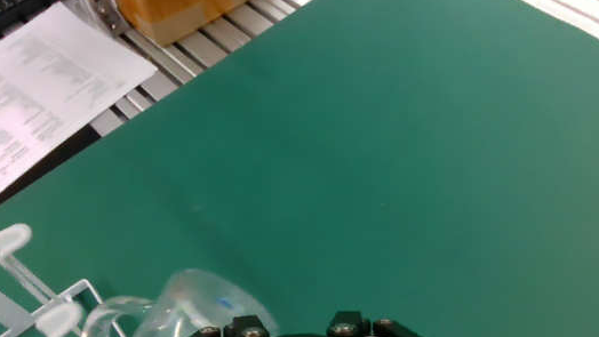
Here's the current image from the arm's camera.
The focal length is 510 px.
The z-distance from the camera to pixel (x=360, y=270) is 49.3 centimeters.
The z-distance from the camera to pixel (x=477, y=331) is 45.3 centimeters.
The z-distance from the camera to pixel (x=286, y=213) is 53.3 centimeters.
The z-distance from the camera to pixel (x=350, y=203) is 53.5 centimeters.
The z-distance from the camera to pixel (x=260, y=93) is 63.1 centimeters.
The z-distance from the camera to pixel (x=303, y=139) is 58.7 centimeters.
